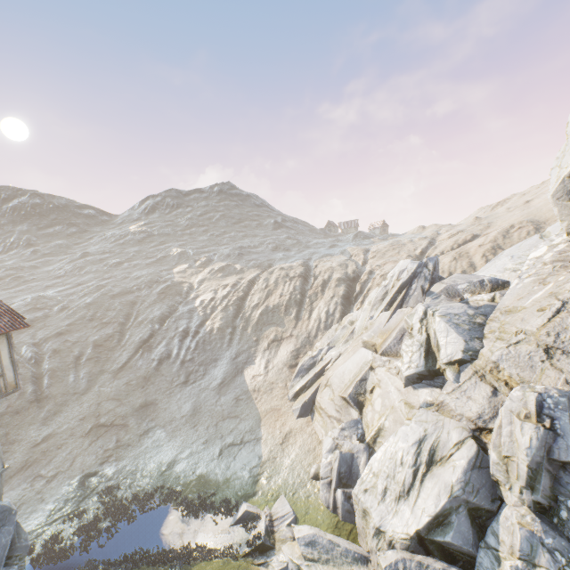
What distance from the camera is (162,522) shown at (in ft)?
55.2

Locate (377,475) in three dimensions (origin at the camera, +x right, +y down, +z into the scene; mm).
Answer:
(4412, 9101, 13641)

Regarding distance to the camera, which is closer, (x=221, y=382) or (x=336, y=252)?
(x=221, y=382)

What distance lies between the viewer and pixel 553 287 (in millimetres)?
13773

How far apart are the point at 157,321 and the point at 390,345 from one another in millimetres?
32741

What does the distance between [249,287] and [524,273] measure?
121 feet

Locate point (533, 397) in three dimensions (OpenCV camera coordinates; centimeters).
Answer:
(902, 410, 1036)

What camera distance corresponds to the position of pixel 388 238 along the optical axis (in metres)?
63.5

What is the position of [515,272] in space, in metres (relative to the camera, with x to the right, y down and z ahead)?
(14.10, -0.79, 17.45)

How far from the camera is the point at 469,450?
1184cm

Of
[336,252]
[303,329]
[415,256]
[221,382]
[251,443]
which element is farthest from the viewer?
[336,252]

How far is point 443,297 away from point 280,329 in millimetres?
19994

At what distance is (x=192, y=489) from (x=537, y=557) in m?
17.9

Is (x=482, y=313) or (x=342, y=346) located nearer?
(x=482, y=313)

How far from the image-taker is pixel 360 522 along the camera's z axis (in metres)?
13.3

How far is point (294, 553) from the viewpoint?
13180mm

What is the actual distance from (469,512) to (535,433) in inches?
154

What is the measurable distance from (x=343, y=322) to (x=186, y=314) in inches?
898

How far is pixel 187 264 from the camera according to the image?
6319 centimetres

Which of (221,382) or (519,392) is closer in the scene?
(519,392)

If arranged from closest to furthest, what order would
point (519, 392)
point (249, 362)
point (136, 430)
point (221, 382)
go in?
point (519, 392)
point (136, 430)
point (221, 382)
point (249, 362)

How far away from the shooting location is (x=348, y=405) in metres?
20.1

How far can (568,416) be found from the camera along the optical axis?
31.8 feet
